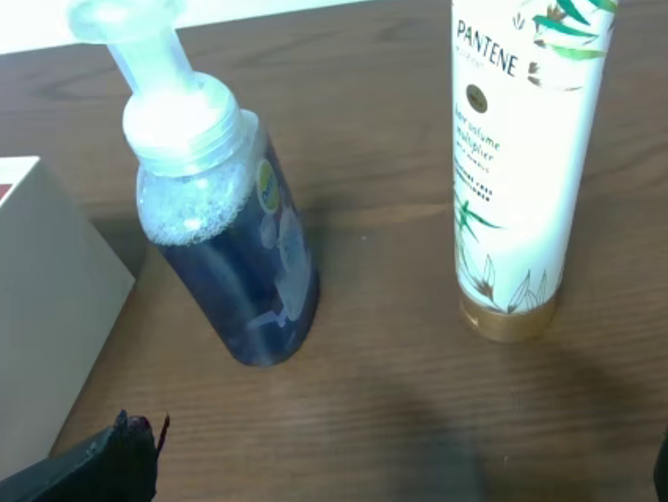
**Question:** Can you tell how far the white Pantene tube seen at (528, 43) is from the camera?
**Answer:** roughly 0.138 meters

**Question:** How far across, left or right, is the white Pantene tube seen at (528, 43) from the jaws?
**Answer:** right 0.034 meters

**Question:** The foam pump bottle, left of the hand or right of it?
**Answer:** left

